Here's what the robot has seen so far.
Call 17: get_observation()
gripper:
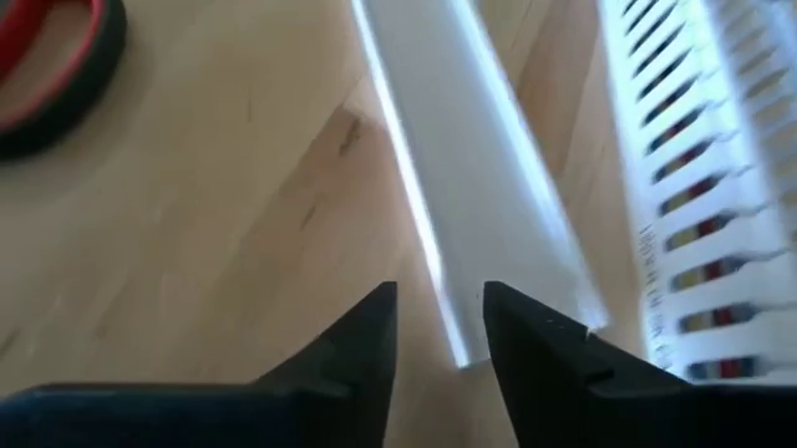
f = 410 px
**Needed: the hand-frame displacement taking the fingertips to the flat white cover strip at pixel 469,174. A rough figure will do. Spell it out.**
one centimetre to the right, two centimetres up and five centimetres forward

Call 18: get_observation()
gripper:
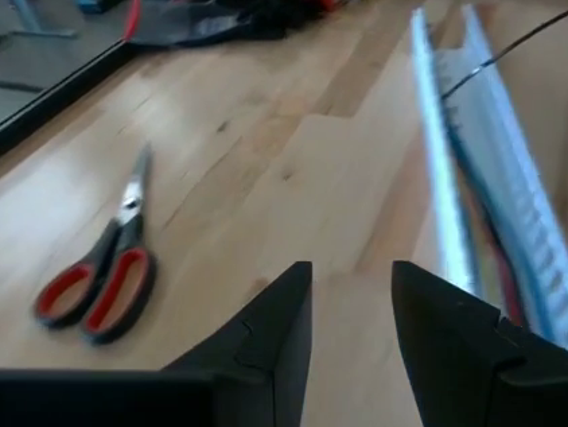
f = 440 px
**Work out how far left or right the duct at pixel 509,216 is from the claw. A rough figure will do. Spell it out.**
twelve centimetres to the right

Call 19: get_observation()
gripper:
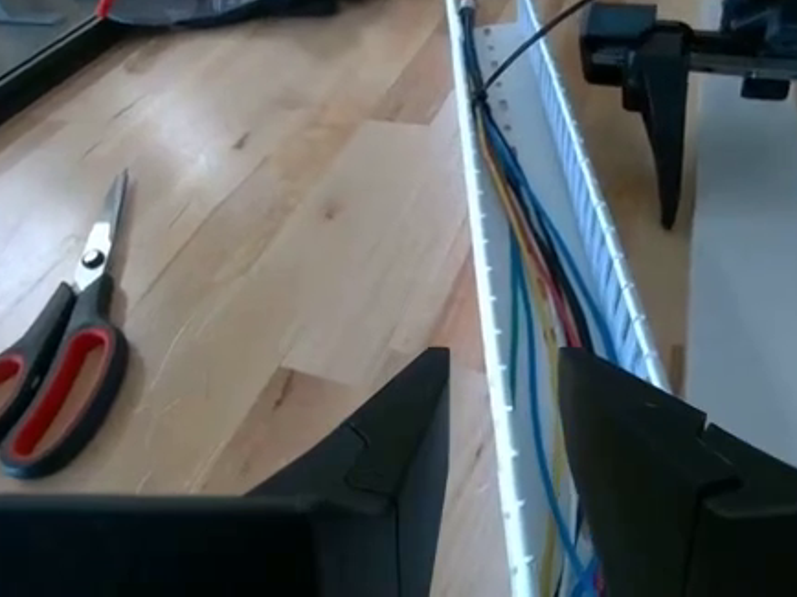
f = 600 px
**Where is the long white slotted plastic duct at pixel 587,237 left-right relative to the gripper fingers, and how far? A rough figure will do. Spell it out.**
five centimetres to the right

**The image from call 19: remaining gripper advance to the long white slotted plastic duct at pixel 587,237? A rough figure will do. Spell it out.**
sixteen centimetres

